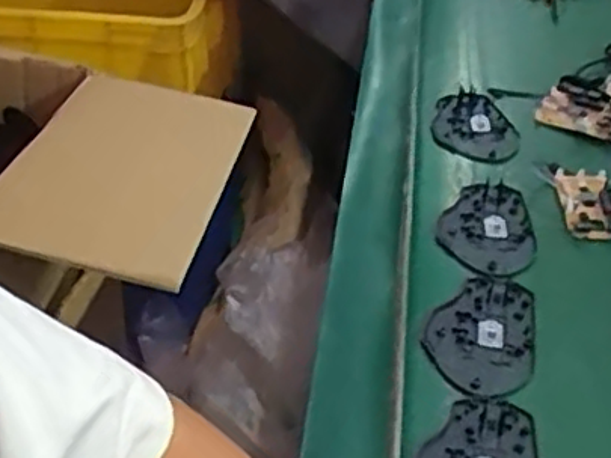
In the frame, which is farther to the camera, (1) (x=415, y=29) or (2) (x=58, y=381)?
(1) (x=415, y=29)

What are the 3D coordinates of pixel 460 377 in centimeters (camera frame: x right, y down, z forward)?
(10.3, 9.8, 56.3)

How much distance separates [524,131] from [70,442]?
598 millimetres

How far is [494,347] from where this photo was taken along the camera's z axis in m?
0.585

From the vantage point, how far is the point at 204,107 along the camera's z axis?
36.60 inches

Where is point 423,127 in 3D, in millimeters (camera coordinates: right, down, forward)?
(115, -99, 830)

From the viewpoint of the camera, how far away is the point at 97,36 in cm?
124.3

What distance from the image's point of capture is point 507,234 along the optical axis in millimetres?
699

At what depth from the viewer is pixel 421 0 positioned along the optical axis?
43.45 inches

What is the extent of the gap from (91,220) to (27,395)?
23.05 inches

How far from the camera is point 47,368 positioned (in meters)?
0.344

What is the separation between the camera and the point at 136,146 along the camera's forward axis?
0.918 m

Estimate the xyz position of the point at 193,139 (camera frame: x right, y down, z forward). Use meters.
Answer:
(-0.121, -0.097, 0.919)

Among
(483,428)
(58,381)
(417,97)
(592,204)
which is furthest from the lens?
(417,97)

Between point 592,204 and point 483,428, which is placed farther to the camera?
point 592,204

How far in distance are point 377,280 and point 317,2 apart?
2.504 ft

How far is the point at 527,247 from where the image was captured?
0.684 metres

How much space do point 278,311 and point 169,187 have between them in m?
0.278

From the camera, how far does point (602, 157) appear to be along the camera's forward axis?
2.554 feet

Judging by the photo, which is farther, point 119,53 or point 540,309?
point 119,53

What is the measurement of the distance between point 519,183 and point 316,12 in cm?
66.9

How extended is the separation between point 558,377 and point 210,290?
994mm

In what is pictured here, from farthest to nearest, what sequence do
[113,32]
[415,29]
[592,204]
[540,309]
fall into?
[113,32]
[415,29]
[592,204]
[540,309]
